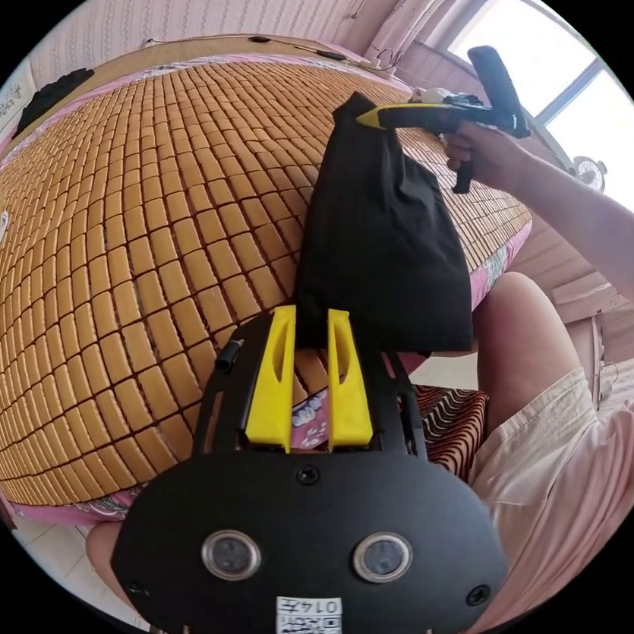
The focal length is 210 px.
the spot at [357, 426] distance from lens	65 mm
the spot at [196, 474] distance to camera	44 mm
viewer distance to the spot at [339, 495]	43 mm
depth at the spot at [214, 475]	44 mm
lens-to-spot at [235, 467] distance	47 mm
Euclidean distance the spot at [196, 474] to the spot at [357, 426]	51 mm
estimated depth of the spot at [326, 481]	45 mm
